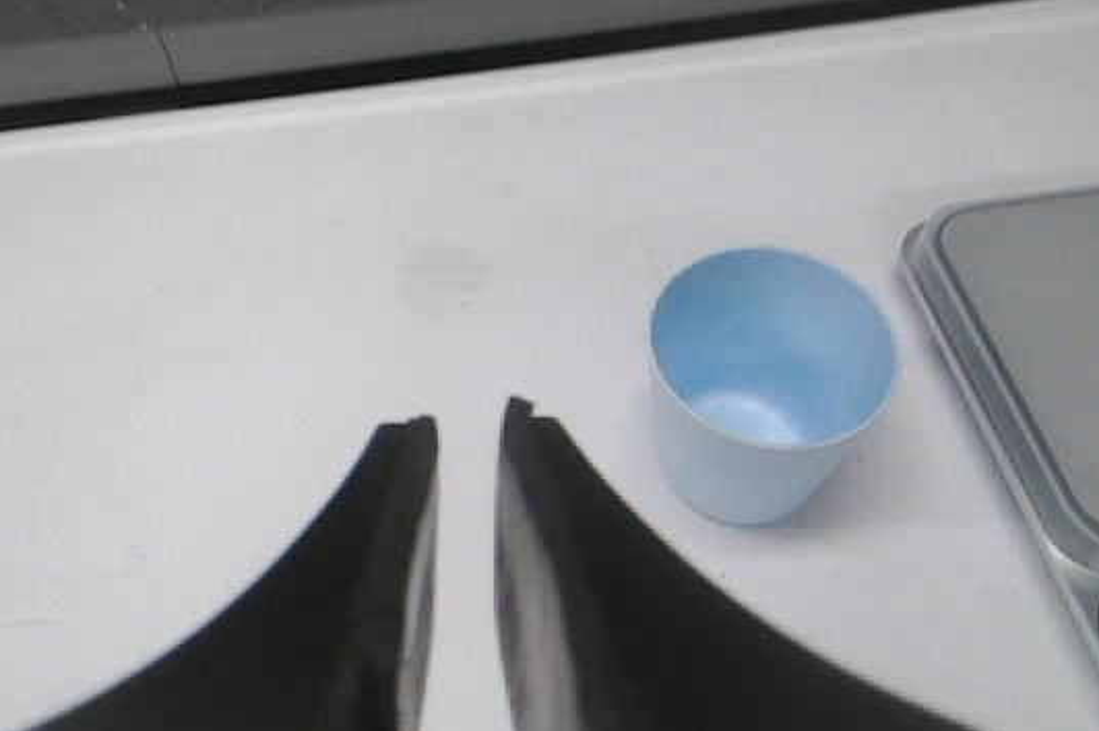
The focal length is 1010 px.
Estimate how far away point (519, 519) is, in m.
0.097
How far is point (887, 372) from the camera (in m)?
0.312
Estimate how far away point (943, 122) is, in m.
0.475
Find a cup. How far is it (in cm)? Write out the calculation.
Location: (775, 354)
Edge pixels: (773, 248), (773, 519)
Size in the image = 519 - 248 = 271 px
Real size ≈ 9.3 cm
Distance = focal length × real size / size in the image = 1010 × 9.3 / 271 = 34.7 cm
